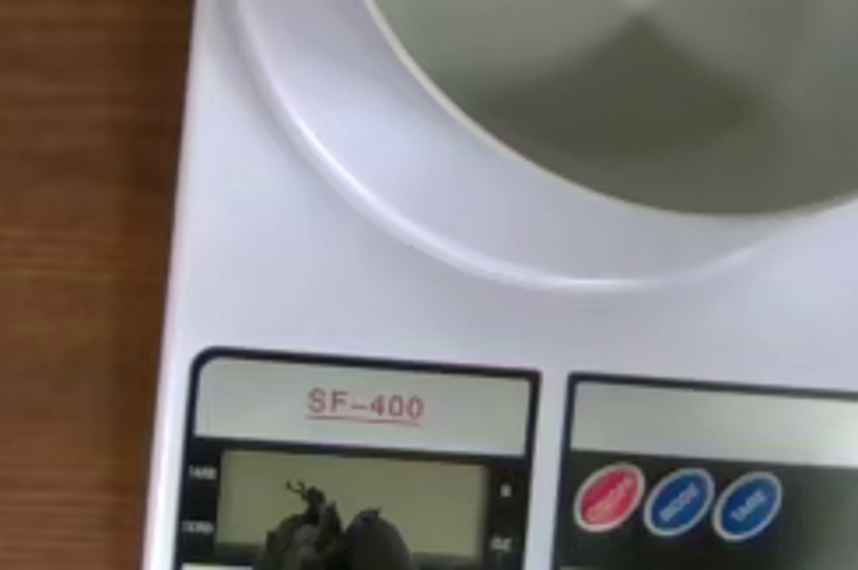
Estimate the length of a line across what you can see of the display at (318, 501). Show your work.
Real size ≈ 5.1 cm
Edges: (222, 495), (481, 513)
Apparent size = √((481 - 222)² + (513 - 495)²) = 260 px
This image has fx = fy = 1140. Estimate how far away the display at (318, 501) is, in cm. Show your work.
Distance = focal length × real size / apparent size = 1140 × 5.1 / 260 = 22.4 cm
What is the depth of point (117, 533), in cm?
23.3
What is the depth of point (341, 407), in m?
0.22
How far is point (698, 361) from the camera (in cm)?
22.9
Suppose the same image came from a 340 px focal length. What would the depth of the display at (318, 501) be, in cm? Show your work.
Distance = focal length × real size / apparent size = 340 × 5.1 / 260 = 6.7 cm
